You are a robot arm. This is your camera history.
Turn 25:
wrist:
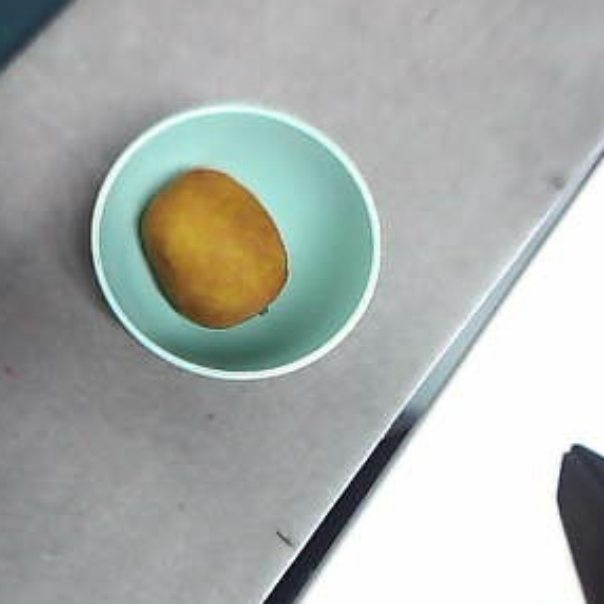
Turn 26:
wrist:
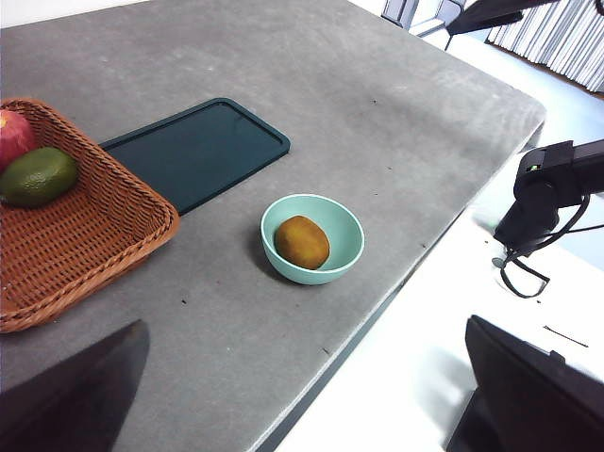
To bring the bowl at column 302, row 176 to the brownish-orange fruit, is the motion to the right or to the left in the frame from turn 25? left
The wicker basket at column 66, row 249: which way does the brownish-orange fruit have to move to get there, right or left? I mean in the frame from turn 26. left
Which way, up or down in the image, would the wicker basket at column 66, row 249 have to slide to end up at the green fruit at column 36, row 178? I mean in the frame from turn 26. up
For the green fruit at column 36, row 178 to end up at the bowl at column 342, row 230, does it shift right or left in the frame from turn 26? right
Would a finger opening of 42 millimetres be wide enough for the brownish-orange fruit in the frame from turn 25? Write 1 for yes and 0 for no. 0
